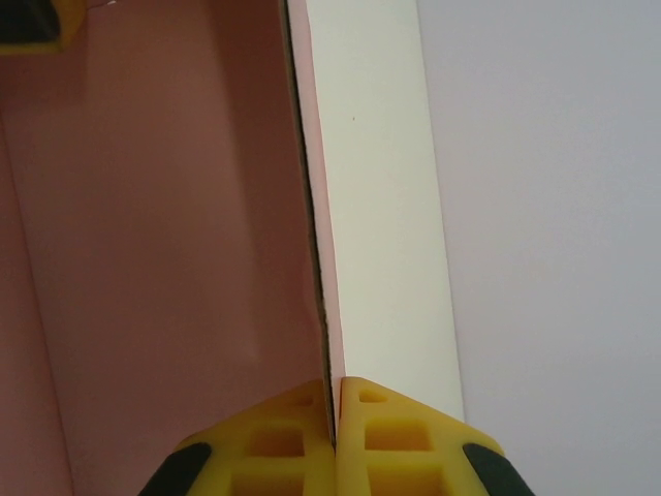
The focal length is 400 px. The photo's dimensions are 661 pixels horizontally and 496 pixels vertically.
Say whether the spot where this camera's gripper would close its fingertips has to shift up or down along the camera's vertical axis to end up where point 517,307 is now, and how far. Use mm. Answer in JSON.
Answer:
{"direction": "down", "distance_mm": 40}

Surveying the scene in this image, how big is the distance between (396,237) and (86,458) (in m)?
0.30

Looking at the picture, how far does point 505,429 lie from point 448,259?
256 millimetres

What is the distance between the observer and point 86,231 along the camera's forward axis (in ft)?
0.42

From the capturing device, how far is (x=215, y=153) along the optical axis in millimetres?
139

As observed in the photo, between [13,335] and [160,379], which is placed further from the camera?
[160,379]

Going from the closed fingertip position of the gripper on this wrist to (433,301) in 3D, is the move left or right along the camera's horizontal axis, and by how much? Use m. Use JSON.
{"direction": "right", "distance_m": 0.118}

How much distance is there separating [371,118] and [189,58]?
238 mm

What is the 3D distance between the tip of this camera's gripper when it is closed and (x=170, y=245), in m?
0.08

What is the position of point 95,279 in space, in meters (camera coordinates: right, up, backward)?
(-0.078, -0.011, -0.131)

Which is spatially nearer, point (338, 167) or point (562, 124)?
point (338, 167)

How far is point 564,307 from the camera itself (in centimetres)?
47.8

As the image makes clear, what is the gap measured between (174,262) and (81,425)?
0.199 feet

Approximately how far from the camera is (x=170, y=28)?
133mm

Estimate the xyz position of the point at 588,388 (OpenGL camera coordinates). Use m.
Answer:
(0.313, -0.172, -0.489)

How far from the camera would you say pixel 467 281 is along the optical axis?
53.2 centimetres

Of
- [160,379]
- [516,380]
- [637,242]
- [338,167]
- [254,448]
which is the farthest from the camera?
[516,380]

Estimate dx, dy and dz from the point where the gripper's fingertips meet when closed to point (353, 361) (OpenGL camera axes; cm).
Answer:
(1.5, -5.0, -21.1)

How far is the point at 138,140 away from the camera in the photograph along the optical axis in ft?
0.44

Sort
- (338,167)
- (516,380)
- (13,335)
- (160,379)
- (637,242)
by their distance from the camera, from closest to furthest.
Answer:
1. (13,335)
2. (160,379)
3. (338,167)
4. (637,242)
5. (516,380)

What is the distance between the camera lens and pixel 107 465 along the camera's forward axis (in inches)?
5.34

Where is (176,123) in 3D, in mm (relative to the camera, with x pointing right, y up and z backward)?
(-53, 42, -135)

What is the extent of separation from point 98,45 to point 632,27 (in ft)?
1.49

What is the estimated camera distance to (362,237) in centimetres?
32.6

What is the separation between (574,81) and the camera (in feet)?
1.34

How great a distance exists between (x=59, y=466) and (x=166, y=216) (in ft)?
0.29
